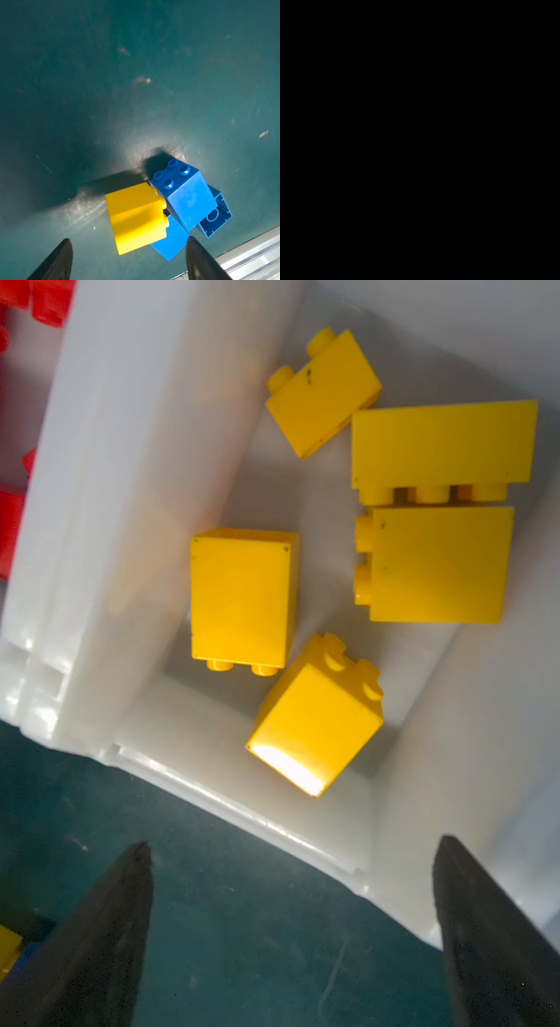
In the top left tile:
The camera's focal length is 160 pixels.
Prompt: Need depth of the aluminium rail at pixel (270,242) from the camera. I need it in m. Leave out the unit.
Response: 0.215

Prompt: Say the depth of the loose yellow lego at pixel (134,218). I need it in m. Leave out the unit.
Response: 0.106

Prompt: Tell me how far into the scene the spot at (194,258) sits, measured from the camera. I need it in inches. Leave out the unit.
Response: 3.0

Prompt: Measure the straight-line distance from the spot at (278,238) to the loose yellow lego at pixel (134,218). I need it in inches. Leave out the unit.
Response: 9.2

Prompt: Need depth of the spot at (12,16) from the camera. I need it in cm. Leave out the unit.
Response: 9.4

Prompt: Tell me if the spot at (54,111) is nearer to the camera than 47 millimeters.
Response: No.

